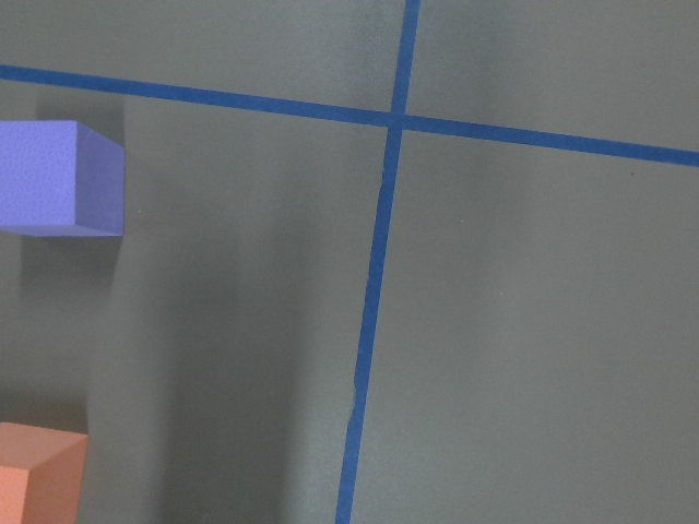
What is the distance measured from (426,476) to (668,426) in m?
0.168

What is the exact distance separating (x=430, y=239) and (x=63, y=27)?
0.975 ft

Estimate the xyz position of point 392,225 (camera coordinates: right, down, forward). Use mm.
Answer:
(30, -24, 347)

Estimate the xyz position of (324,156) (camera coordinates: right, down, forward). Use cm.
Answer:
(-1.7, -7.2, 34.9)

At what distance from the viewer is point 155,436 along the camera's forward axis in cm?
34.3

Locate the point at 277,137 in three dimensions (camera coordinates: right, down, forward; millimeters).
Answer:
(-50, -85, 349)

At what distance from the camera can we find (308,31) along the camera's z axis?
0.351 m

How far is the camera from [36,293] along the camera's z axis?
347 millimetres

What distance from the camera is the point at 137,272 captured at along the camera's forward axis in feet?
1.138

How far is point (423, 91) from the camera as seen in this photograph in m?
0.349

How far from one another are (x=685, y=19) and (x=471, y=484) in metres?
0.355

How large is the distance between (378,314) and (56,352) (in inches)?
8.77

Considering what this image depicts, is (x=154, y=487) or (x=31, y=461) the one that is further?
(x=154, y=487)

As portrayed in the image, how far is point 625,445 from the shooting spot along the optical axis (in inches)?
13.42

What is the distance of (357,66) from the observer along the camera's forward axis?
0.350m

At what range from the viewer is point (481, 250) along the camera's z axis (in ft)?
1.135

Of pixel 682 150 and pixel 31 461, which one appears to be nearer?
pixel 31 461

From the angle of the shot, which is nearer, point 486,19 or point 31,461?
point 31,461

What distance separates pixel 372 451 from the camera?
342mm

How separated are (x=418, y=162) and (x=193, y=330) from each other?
0.193 meters

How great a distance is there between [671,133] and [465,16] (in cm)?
16.4
